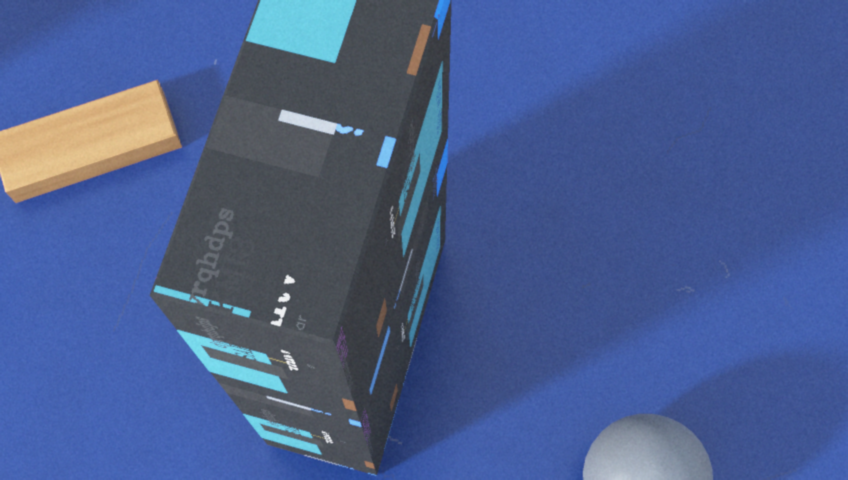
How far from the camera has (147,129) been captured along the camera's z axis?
16.78 inches

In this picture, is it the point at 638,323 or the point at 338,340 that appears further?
the point at 638,323

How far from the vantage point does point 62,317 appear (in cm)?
41.7

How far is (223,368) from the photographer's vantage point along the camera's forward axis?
0.288 m

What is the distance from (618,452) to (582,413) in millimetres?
41

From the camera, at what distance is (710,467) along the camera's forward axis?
37.0 centimetres

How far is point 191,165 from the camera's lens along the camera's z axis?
17.11 inches

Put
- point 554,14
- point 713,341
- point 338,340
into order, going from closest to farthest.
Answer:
point 338,340, point 713,341, point 554,14

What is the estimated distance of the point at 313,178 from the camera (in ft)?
0.793

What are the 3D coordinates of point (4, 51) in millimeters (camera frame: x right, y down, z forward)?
(-156, -70, 450)

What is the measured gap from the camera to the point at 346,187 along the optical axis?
24.1 cm

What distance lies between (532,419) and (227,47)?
0.579ft

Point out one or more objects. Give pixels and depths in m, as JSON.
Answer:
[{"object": "block", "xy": [86, 141], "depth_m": 0.425}]

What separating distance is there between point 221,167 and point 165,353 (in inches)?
7.24

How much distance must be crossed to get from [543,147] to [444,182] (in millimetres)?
82

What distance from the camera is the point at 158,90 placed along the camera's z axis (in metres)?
0.431

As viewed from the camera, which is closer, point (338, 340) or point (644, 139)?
point (338, 340)

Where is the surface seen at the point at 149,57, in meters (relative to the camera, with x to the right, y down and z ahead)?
(-0.101, -0.067, 0.449)
